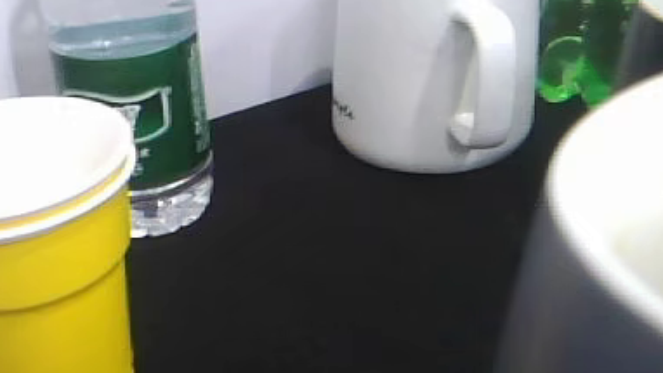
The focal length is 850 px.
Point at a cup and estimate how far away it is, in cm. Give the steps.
Pixel: (436, 37)
Edge pixels: (338, 43), (536, 50)
Apparent span = √((536 − 338)² + (50 − 43)²) = 198 px
Actual span ≈ 8.3 cm
Distance = focal length × actual span ÷ apparent span = 850 × 8.3 ÷ 198 = 35.6 cm
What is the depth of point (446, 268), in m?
0.31
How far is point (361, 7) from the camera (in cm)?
36.1
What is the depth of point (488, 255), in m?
0.32
